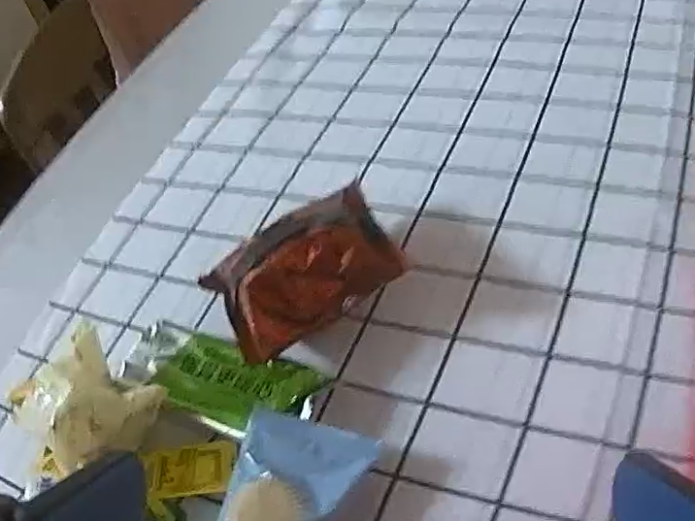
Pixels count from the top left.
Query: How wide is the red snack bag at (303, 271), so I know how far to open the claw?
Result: approximately 57 millimetres
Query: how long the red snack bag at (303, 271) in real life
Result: approximately 85 millimetres
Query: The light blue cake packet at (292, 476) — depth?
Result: approximately 295 millimetres
